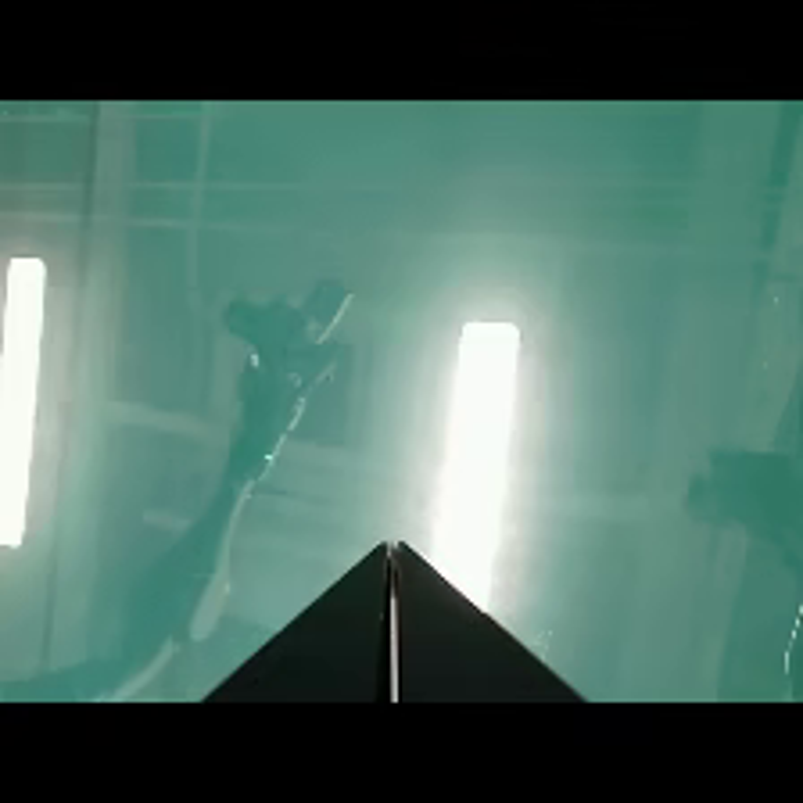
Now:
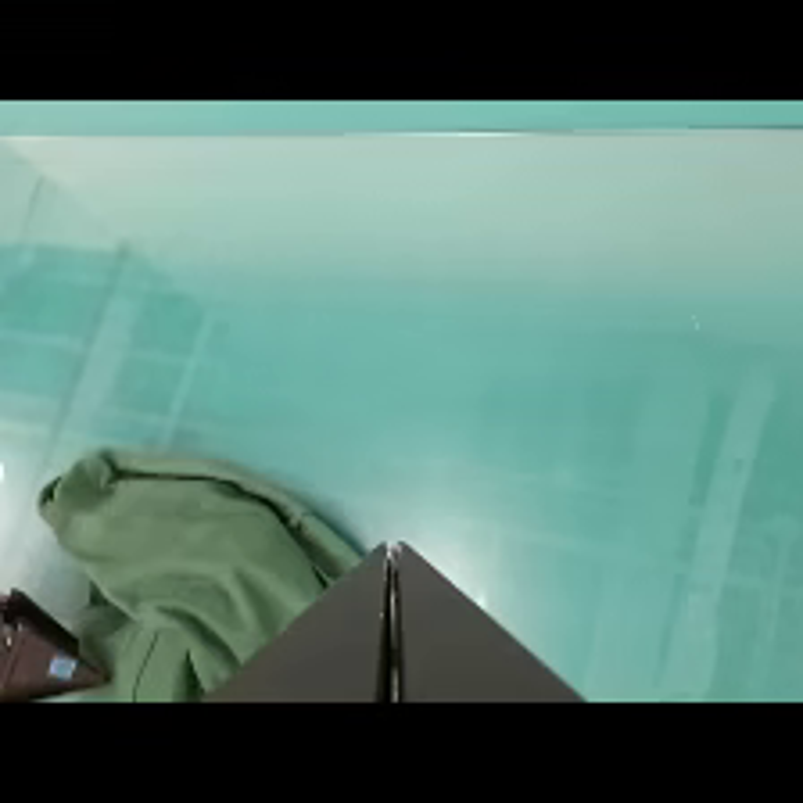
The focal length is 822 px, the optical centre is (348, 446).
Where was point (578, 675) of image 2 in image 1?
[585, 435]
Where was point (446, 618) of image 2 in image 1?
on the gripper
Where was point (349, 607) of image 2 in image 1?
on the gripper
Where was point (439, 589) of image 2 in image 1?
on the gripper
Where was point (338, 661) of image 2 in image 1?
on the gripper
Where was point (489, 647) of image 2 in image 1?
on the gripper
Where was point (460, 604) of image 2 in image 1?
on the gripper
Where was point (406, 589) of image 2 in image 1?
on the gripper
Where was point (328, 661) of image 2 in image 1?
on the gripper
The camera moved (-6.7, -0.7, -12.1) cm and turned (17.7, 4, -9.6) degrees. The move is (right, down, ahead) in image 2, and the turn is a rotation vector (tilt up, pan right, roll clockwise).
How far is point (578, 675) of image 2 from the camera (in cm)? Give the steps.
In image 1: (585, 435)
Lens distortion: small
With the camera's turn undone = (585, 435) rotated by (-17.7, -4, 9.6) degrees = (511, 730)
Shift in x = 511 - 578 = -67 px
Pixels from centre = 511 - 348 = 163 px
Depth = (focal length * move right - pixels from centre * move ahead) / shift = (822 * (-6.7) - 163 * (-12.1)) / (-67) = (-5507.4 - (-1972.3)) / (-67) = -3535.1 / (-67) = 52.8 cm
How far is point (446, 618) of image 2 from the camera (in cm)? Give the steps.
In image 1: it moves with the camera, so can't triangulate
Depth by eye: about 13.1 cm
